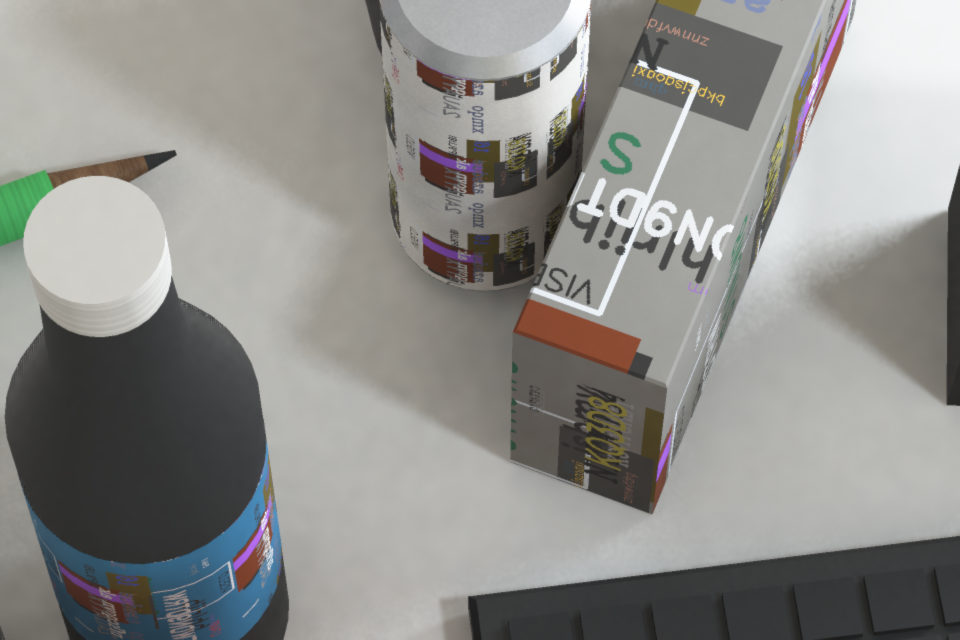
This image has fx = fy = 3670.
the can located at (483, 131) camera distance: 36.6 inches
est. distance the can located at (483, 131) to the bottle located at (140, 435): 5.9 inches
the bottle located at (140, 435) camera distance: 32.5 inches
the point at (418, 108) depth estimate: 36.7 inches
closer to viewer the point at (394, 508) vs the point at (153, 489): the point at (153, 489)
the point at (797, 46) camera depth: 37.6 inches
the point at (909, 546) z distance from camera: 38.5 inches
